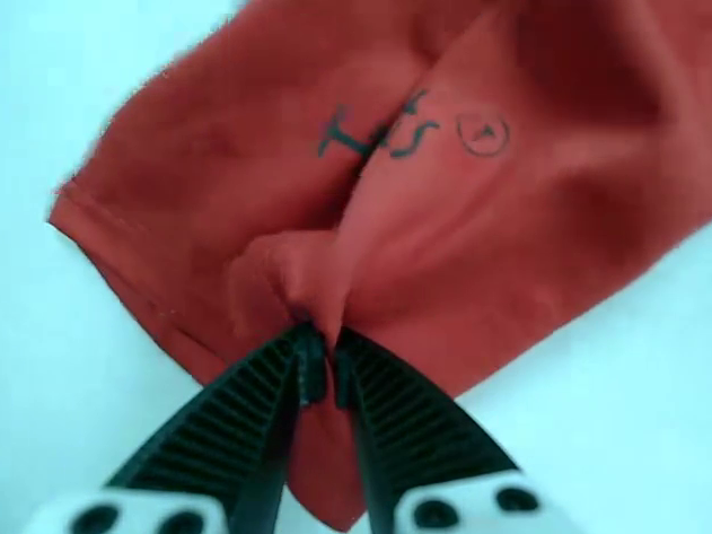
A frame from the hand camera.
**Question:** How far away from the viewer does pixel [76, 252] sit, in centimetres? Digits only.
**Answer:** 20.4

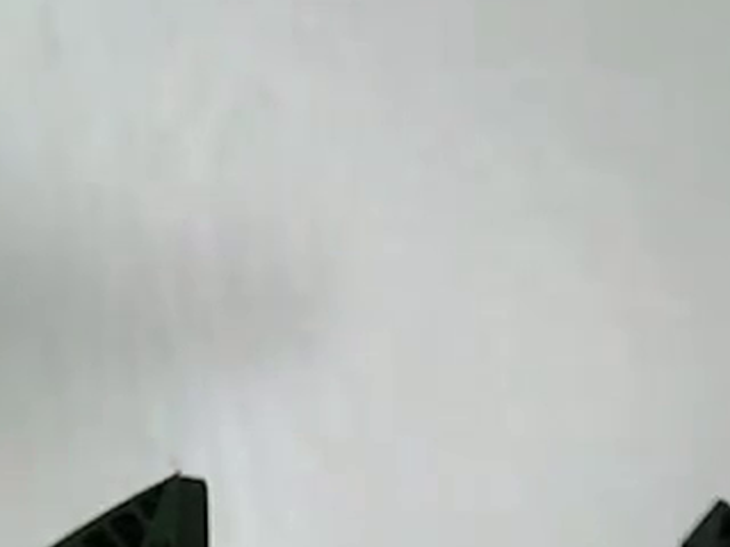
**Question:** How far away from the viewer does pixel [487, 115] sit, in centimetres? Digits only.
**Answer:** 19.0

